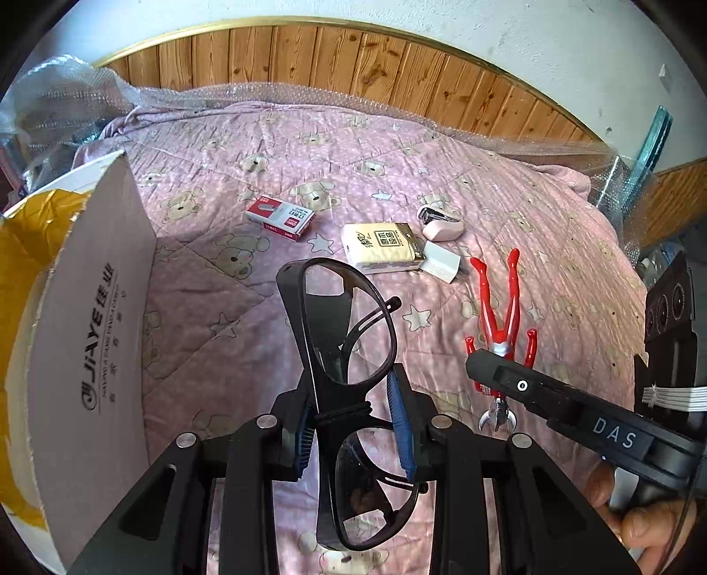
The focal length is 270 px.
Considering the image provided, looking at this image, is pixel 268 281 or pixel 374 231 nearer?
pixel 268 281

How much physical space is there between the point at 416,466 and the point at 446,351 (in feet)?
0.605

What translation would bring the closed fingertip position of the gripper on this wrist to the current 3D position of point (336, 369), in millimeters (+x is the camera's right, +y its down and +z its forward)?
(-7, -6, -20)

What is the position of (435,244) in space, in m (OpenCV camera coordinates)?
(0.100, -0.068, 0.317)

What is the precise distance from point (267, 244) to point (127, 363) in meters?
0.179

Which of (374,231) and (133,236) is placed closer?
(133,236)

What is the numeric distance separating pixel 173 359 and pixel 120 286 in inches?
2.99

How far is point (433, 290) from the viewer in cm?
27.2

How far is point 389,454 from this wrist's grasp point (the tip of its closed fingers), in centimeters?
9.9

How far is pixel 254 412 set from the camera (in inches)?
7.11

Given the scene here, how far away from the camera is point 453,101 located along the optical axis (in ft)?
1.580

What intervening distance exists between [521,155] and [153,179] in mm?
846

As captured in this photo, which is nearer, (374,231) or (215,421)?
(215,421)

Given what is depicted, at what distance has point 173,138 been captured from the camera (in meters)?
0.373

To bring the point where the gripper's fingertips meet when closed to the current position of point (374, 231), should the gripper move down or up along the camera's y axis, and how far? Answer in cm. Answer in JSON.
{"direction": "up", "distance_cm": 10.4}

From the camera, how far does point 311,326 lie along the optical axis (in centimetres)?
11.4

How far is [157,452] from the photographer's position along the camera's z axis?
14.4 centimetres

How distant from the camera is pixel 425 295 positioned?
0.268 meters

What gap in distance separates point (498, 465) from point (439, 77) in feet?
2.213

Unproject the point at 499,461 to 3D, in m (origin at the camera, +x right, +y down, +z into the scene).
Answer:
(0.044, 0.048, 0.062)

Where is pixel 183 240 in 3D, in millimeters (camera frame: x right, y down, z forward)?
(-188, -66, 253)

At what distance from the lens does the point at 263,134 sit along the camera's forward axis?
1.326 ft

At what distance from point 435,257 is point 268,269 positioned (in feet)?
0.559

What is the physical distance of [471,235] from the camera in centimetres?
33.5

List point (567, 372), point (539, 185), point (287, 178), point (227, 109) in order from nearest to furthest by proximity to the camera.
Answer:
point (567, 372)
point (287, 178)
point (227, 109)
point (539, 185)

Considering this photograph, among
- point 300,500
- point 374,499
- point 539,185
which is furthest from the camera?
point 539,185

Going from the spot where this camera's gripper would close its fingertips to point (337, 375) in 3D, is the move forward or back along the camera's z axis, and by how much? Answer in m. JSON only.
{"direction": "back", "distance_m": 0.022}
